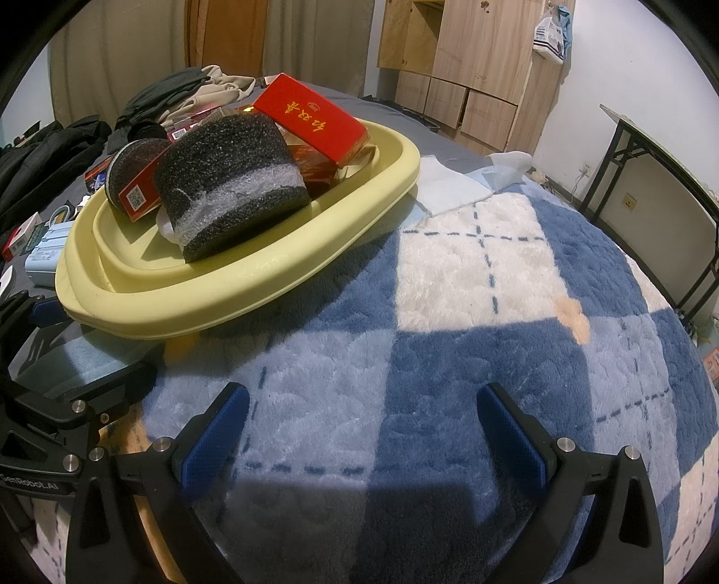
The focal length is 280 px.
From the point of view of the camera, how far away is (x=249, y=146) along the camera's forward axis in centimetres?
12.3

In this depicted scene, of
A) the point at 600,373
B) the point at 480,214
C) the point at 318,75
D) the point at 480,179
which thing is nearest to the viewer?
the point at 600,373

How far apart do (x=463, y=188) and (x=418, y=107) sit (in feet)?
6.831

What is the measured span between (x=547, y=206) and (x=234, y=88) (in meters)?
0.600

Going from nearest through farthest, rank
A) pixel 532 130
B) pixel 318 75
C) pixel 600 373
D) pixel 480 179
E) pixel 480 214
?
pixel 600 373
pixel 480 214
pixel 480 179
pixel 532 130
pixel 318 75

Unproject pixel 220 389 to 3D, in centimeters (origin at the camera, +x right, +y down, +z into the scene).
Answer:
(-6.2, 3.3, 10.9)

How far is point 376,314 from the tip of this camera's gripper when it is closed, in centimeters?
3.7

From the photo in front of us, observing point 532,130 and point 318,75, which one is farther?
point 318,75

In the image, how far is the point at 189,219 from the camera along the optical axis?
118mm

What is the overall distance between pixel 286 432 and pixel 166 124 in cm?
54.1

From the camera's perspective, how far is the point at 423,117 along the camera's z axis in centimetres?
166.6

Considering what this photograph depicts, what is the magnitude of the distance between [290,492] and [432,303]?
0.107 meters

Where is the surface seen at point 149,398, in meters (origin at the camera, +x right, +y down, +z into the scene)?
(-0.102, 0.041, 0.102)

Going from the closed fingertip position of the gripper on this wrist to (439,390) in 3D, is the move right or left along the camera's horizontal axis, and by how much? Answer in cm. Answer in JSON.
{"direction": "right", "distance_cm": 3.1}

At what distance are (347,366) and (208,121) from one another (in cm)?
15.1

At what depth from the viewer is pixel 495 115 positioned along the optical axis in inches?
49.42

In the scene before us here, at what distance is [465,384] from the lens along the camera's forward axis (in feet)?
0.365

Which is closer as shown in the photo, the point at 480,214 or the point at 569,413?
the point at 569,413

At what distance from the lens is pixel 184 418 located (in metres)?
0.099

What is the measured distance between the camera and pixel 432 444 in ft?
0.318

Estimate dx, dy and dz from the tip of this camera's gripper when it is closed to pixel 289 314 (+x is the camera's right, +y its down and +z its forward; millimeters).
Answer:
(-36, -36, 5)

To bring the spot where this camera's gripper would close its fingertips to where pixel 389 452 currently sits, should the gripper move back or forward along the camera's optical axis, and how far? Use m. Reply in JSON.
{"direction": "back", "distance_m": 0.034}

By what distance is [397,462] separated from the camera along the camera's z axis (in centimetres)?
9.3

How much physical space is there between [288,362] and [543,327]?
0.128 metres

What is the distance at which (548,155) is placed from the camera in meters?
1.407

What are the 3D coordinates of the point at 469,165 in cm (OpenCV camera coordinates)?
(10.7, -14.7, 23.9)

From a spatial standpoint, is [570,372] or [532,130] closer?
[570,372]
